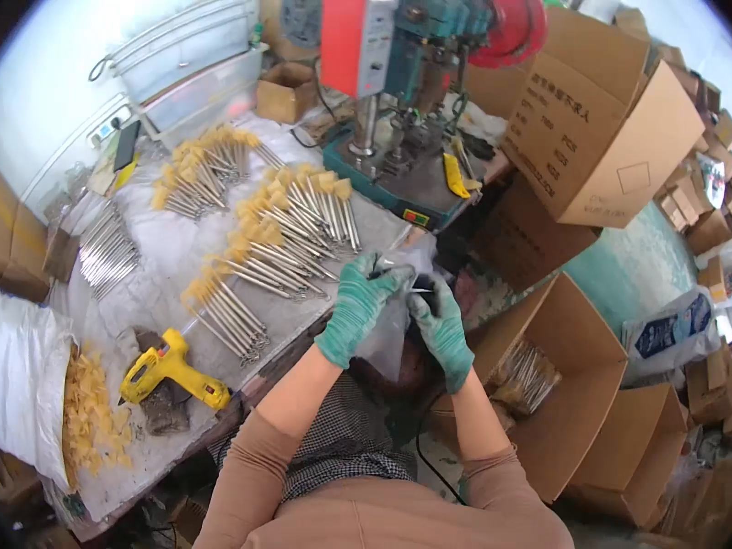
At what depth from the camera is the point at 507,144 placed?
2.196 feet

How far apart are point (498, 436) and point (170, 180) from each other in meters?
0.844

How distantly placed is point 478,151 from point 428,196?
27.0 cm

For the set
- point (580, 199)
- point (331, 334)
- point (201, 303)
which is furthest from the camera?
point (580, 199)

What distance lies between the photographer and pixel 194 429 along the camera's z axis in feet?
1.183

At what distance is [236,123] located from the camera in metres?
0.688

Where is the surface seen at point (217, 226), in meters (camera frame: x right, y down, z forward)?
(-0.315, -0.105, 0.536)

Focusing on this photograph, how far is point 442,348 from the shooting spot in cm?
34.4

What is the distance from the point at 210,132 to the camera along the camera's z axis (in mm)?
619

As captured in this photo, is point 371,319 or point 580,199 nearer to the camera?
point 371,319

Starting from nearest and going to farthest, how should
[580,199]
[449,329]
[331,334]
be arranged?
[331,334] → [449,329] → [580,199]

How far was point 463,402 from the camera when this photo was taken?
34.3 centimetres

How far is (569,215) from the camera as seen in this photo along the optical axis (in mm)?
536

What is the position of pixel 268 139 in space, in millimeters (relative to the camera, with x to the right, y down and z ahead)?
(-262, -363, 666)

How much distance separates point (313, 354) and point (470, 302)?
56.7cm

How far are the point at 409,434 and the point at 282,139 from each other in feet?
3.143

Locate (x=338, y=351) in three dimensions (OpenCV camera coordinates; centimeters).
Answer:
(-3.1, 8.7, 31.2)

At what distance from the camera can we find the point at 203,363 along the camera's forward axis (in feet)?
1.364

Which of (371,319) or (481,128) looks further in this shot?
(481,128)

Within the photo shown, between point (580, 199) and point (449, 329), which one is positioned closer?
point (449, 329)

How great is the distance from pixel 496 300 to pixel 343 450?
0.841m

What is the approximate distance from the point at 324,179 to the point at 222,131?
363mm

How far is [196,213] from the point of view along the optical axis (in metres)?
0.535
